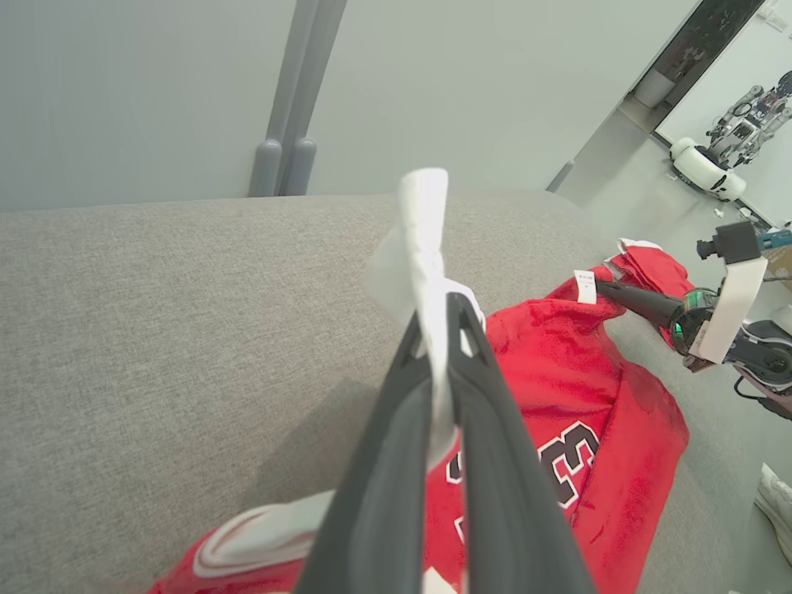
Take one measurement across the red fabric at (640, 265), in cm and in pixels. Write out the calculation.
True span ≈ 10.9 cm
Edge pixels: (613, 258), (687, 278)
Span in pixels = √((687 - 613)² + (278 - 258)²) = 77 px
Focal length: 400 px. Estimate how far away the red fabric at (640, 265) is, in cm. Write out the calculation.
Depth = focal length × true span / span in pixels = 400 × 10.9 / 77 = 56.6 cm
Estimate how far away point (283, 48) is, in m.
0.535
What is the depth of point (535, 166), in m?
1.189
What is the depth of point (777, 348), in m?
0.316
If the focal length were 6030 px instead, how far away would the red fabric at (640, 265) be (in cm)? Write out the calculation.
Depth = focal length × true span / span in pixels = 6030 × 10.9 / 77 = 853.6 cm
